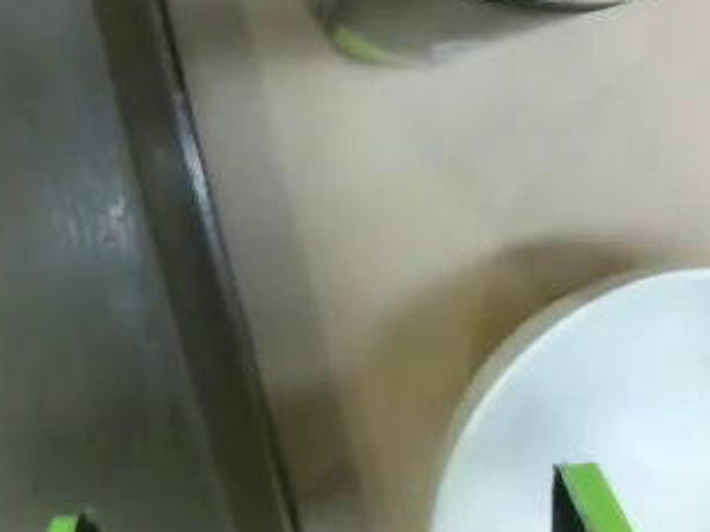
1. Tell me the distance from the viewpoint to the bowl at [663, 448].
approximately 23.0 cm
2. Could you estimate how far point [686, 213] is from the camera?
approximately 21.6 cm
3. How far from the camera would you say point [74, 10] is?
approximately 18.2 cm
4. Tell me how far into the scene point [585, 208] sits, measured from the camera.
approximately 21.2 cm
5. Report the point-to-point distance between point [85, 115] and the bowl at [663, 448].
approximately 18.4 cm
